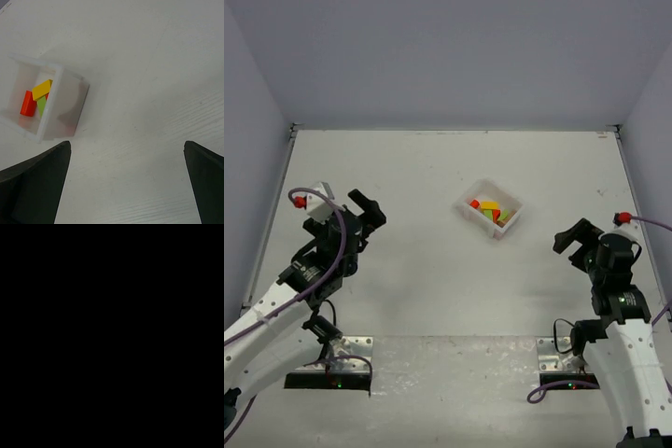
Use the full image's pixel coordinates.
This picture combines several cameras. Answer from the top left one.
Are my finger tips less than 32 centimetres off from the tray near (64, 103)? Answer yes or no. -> Yes.
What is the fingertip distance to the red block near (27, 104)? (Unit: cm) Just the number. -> 29.9
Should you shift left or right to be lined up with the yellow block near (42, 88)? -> left
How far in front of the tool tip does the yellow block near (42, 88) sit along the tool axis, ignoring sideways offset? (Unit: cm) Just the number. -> 18.2
